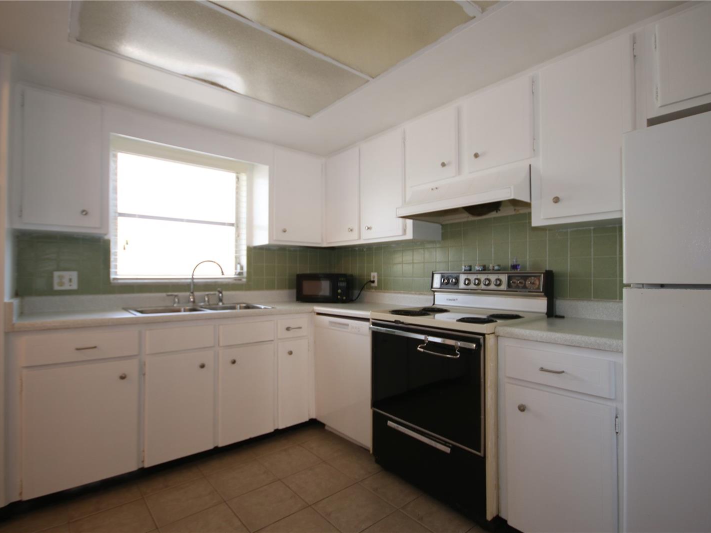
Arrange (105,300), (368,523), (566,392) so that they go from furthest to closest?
(105,300) → (368,523) → (566,392)

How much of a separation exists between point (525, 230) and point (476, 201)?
1.57 feet

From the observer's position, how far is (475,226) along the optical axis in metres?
2.40

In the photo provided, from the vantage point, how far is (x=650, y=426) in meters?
1.11

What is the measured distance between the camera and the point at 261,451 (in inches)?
94.1

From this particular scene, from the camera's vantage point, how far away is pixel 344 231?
2.98 meters

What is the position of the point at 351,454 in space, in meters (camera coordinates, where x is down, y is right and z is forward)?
(1.19, -0.02, 2.32)

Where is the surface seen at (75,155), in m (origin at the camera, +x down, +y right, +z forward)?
(-0.63, -1.60, 2.14)

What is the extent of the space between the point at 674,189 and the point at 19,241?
311 centimetres

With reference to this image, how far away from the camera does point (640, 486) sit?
3.70ft

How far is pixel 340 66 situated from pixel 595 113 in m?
1.20

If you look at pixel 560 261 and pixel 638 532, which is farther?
pixel 560 261

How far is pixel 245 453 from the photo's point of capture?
2359 mm

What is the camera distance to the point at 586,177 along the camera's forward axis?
164cm

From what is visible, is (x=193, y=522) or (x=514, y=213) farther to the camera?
(x=514, y=213)

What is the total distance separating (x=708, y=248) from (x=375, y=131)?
2.08 m

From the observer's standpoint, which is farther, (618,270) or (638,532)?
(618,270)

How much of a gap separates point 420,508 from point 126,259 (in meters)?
2.41

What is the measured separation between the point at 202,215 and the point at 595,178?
8.70 feet

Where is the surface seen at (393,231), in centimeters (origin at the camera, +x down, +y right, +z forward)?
(-25, 26, 256)

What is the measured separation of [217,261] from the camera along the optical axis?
3.01 m

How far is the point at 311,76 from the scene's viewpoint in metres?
1.94

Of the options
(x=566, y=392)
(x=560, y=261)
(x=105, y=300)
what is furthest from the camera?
(x=105, y=300)
